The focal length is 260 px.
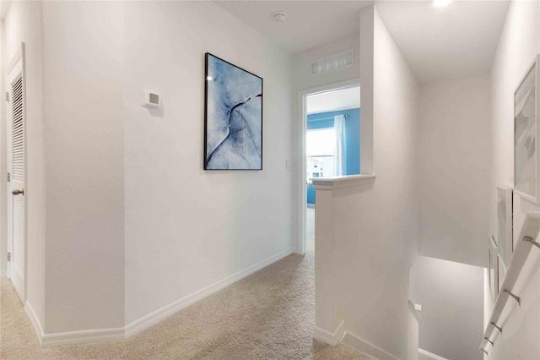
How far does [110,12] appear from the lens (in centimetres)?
157

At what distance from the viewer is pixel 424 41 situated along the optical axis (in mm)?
2668

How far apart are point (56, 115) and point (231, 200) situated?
1402 mm

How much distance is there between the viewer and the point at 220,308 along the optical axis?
79.2 inches

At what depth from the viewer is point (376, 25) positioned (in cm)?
223

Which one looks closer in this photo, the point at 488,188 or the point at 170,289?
the point at 170,289

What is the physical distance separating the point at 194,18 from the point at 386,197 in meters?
2.29

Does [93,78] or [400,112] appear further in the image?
[400,112]

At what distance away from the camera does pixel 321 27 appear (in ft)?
8.52

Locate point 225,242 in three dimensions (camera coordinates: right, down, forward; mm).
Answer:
(-406, 576, 2381)

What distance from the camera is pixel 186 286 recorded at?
6.67 feet

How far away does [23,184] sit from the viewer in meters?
1.99

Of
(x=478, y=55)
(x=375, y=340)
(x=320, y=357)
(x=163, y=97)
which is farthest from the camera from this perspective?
(x=478, y=55)

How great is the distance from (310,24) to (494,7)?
1.49m

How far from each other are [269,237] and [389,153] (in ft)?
5.02

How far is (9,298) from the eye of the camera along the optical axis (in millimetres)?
2078

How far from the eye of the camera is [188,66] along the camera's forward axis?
6.59 feet

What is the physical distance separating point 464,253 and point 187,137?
3.87 m

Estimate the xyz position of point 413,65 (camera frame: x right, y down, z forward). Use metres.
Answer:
(1.78, -1.43, 3.24)

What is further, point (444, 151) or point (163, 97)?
point (444, 151)

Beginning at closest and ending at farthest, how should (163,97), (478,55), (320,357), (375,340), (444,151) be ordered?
(320,357) → (163,97) → (375,340) → (478,55) → (444,151)

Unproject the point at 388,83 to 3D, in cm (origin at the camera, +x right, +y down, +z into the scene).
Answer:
(115, -94, 252)

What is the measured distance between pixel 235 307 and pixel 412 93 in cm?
334
